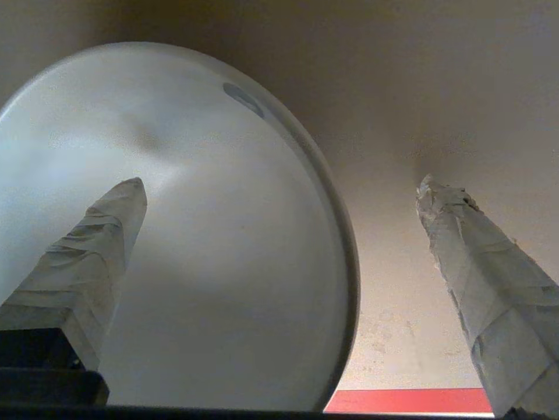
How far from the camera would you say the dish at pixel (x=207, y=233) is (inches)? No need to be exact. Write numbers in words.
five inches
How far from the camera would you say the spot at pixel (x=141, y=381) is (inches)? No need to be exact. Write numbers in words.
five inches
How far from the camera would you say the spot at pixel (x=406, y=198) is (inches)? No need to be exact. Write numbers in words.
six inches
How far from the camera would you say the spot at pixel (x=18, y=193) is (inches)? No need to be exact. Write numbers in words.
five inches
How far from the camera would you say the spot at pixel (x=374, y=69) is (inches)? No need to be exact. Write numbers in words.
five inches
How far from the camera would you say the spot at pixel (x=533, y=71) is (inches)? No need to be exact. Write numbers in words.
five inches
